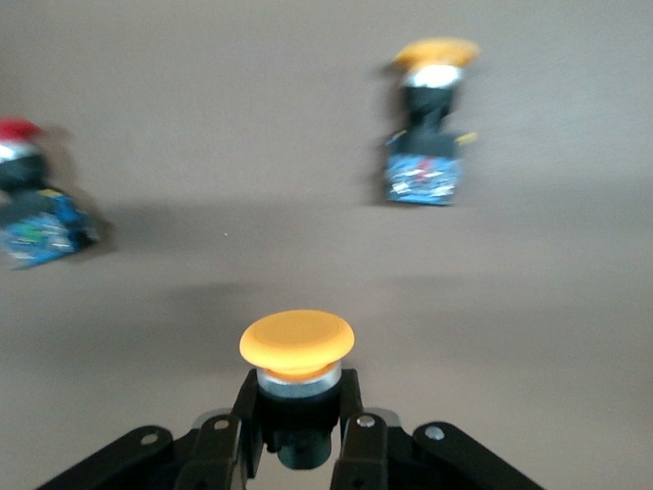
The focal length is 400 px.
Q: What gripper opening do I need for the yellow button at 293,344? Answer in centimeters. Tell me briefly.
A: The yellow button at 293,344 is roughly 3.9 cm across.
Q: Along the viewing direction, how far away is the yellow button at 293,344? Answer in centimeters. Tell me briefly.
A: The camera sees the yellow button at 293,344 at a depth of 13.5 cm.
